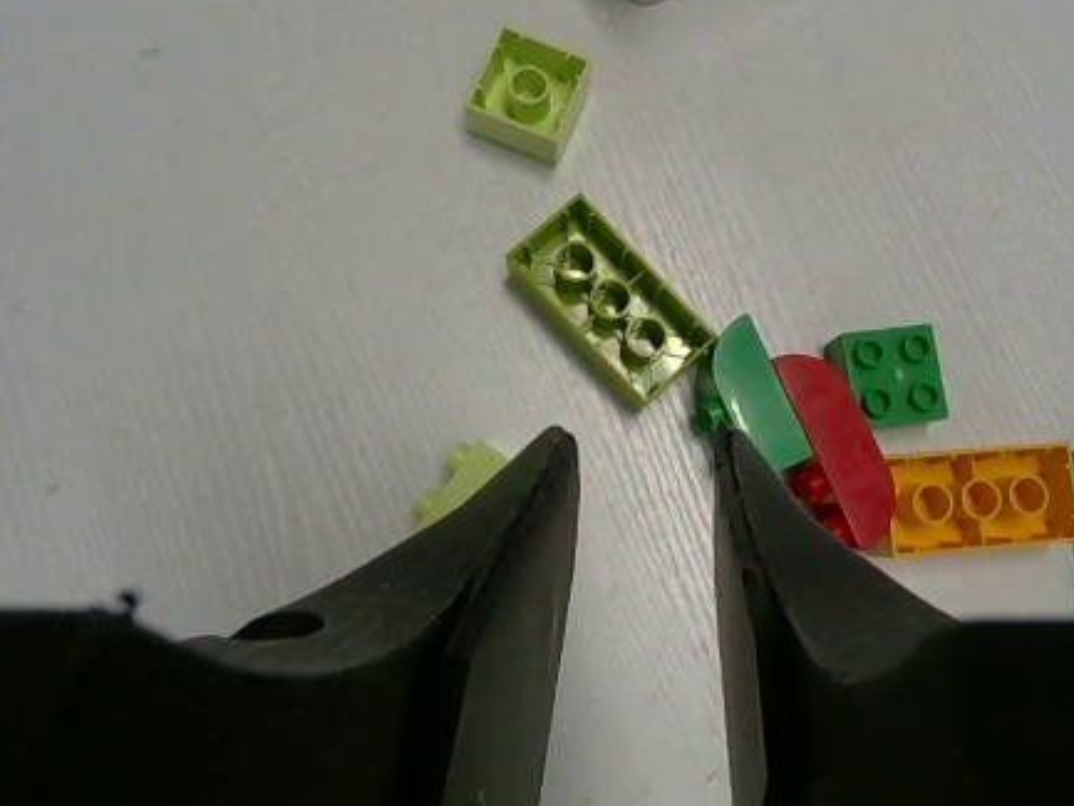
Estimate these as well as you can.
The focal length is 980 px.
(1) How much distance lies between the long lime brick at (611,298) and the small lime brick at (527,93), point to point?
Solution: The distance is about 77 millimetres.
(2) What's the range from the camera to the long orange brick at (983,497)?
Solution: Approximately 311 millimetres.
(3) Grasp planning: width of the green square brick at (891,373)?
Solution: It measures about 30 millimetres.
